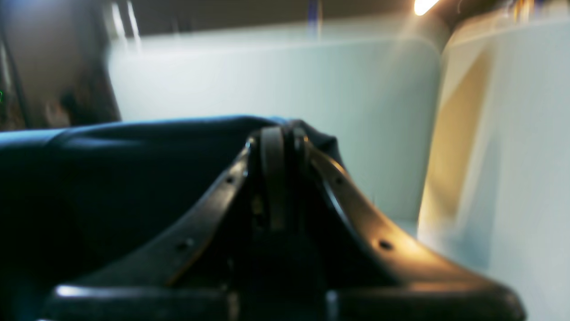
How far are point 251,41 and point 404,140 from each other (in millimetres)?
391

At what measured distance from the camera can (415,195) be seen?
58.5 centimetres

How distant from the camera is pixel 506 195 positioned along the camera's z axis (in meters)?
0.388

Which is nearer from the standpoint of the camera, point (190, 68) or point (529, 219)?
point (529, 219)

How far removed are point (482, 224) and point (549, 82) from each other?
0.854 feet

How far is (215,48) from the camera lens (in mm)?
529

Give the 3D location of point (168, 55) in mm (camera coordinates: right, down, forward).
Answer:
(-260, -233, 549)

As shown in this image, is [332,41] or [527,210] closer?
[527,210]

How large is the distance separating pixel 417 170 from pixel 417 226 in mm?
141

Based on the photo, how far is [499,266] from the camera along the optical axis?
396 millimetres

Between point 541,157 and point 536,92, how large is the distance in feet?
0.298

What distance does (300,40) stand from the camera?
50.2 centimetres

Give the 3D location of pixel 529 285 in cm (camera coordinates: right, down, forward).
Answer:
(33.3, 17.1, 33.1)

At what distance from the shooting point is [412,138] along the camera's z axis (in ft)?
1.770

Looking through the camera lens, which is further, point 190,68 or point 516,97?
point 190,68

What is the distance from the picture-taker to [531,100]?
342 millimetres

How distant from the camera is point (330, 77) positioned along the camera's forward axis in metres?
0.514

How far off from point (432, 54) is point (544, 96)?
20.7 cm

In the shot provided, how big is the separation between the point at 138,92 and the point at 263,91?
0.995ft

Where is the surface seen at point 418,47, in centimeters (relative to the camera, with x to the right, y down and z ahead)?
(25.9, -21.8, 47.5)

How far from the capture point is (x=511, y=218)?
37.5 centimetres
